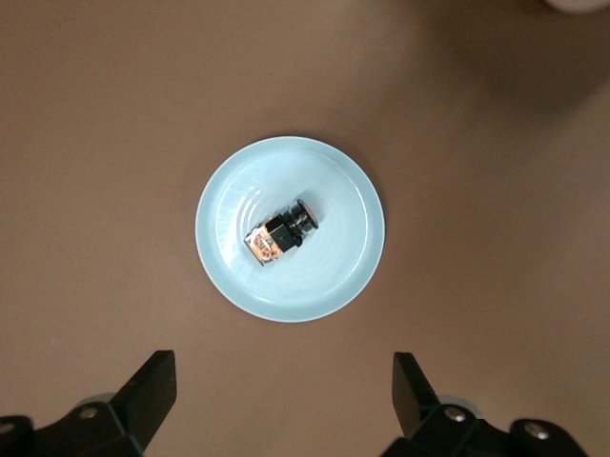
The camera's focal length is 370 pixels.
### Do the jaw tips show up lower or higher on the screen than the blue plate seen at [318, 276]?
lower

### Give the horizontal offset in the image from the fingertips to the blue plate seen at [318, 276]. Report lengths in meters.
0.021 m right

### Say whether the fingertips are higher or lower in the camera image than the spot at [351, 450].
higher

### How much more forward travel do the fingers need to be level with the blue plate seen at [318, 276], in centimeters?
22.3 cm

